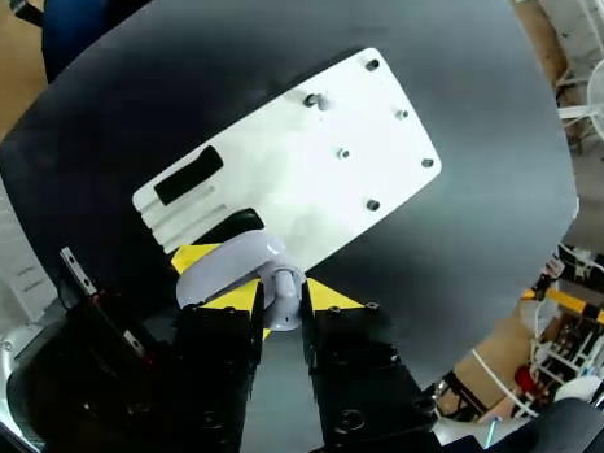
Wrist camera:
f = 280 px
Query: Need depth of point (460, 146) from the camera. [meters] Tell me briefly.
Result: 0.290 meters.
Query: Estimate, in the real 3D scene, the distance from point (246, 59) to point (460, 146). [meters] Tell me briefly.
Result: roughly 0.269 meters
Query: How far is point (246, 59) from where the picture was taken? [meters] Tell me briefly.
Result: Estimated at 0.229 meters.
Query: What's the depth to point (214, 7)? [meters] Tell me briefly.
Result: Roughly 0.209 meters.
